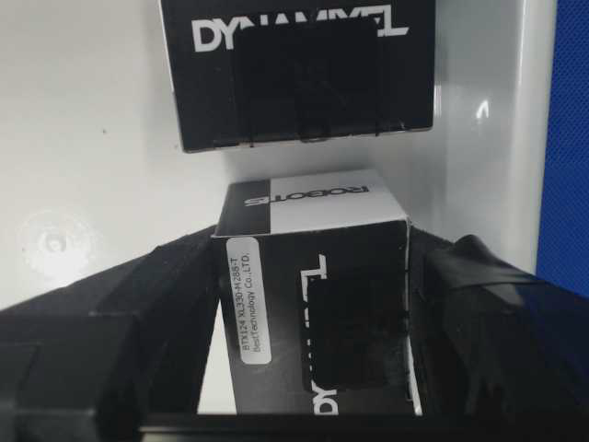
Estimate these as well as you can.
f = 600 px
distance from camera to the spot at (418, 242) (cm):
13.2
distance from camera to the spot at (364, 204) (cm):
14.9
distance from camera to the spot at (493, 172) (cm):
17.0
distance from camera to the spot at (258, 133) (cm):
12.4
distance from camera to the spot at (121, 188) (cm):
19.1
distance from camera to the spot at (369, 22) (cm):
11.8
